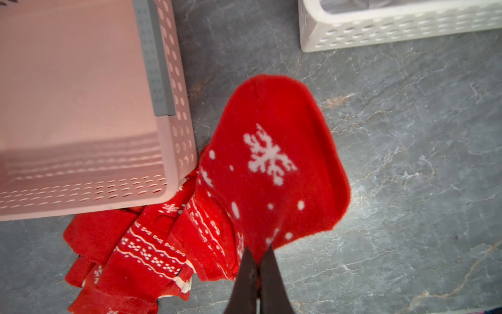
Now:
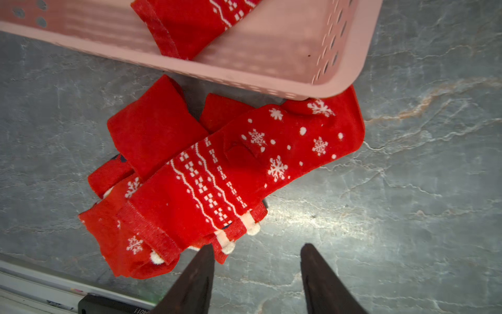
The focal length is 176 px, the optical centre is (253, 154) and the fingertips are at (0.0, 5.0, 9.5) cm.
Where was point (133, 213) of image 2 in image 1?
[102, 296]
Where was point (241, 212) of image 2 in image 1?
[184, 259]
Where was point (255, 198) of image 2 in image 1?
[190, 246]
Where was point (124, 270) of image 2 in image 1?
out of view
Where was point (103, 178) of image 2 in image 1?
[77, 273]
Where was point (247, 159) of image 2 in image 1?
[172, 223]
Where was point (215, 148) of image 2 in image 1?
[145, 225]
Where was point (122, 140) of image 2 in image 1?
[77, 244]
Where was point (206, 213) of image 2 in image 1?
[157, 271]
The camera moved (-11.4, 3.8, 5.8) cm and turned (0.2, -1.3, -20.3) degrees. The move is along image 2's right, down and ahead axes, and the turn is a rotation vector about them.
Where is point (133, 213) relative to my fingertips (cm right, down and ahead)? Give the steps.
In image 1: (102, 296)
Lens distortion: small
With the camera's turn undone = (102, 296) rotated by (-0.2, 1.3, 20.3) degrees = (70, 235)
Shift in x = 70 − 133 = -63 px
Pixels from centre = 70 − 253 = -183 px
Depth = (focal length × move right − pixels from centre × move ahead) / shift = (176 × (-11.4) − (-183) × 5.8) / (-63) = (-2006.4 − (-1061.4)) / (-63) = -945 / (-63) = 15.0 cm
Right of the camera ≈ -10.1 cm
Down from the camera ≈ 4.7 cm
From the fingertips = (right, down, depth) − fingertips = (-10.1, 4.7, 15.0) − (0.0, 5.0, 9.5) = (-10.1, -0.3, 5.5) cm
Between the fingers? no
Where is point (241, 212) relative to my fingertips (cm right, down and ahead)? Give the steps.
In image 1: (184, 259)
Lens distortion: small
With the camera's turn undone = (184, 259) rotated by (-0.2, 1.3, 20.3) degrees = (157, 229)
Shift in x = 157 − 241 = -84 px
Pixels from centre = 157 − 253 = -96 px
Depth = (focal length × move right − pixels from centre × move ahead) / shift = (176 × (-11.4) − (-96) × 5.8) / (-84) = (-2006.4 − (-556.8)) / (-84) = -1449.6 / (-84) = 17.3 cm
Right of the camera ≈ -1.2 cm
Down from the camera ≈ 5.3 cm
From the fingertips = (right, down, depth) − fingertips = (-1.2, 5.3, 17.3) − (0.0, 5.0, 9.5) = (-1.2, 0.3, 7.8) cm
Between the fingers? no
